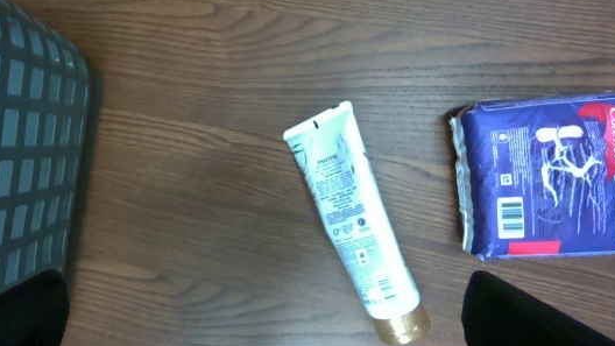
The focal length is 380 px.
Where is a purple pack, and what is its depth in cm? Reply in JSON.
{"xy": [543, 147], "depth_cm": 29.0}
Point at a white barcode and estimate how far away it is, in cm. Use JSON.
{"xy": [509, 203], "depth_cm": 29.8}
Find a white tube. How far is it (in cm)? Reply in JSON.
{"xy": [325, 143], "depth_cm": 34.6}
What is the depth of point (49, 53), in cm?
29.8
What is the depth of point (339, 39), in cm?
37.0
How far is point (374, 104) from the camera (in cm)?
36.6
